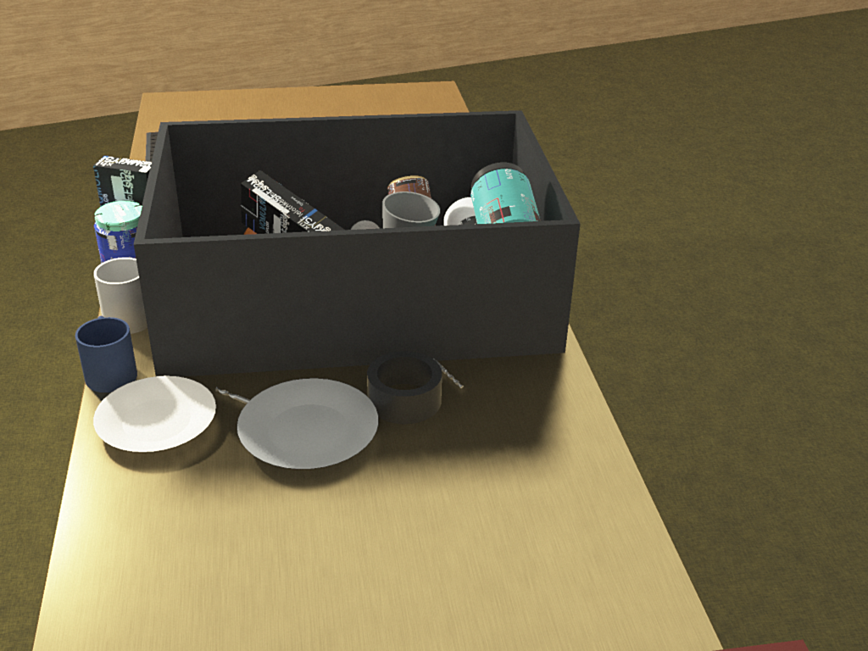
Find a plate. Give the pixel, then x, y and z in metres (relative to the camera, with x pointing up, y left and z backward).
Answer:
[308,423], at (-0.132, 0.170, -1.375)

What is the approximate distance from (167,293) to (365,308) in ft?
0.891

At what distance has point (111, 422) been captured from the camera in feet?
4.454

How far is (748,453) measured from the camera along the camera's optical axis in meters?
2.676

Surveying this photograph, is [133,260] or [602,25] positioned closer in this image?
[133,260]

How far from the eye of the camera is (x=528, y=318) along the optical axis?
148.3 cm

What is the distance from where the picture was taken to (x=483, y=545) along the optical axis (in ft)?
3.950

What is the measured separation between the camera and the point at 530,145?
1.626 meters

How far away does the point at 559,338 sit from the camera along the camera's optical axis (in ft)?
4.960

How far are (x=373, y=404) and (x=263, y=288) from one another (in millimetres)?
219

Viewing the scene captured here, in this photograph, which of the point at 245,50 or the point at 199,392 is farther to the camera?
the point at 245,50

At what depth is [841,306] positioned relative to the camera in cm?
327.3

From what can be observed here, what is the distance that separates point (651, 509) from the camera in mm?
1259

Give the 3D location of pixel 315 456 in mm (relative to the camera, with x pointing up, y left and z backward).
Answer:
(-169, 153, -1317)

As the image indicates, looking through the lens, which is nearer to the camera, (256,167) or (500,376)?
(500,376)

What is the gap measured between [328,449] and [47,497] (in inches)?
56.33

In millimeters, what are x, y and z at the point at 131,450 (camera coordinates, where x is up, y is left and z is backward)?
(-160, 386, -1302)

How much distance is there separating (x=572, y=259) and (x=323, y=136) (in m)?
0.511
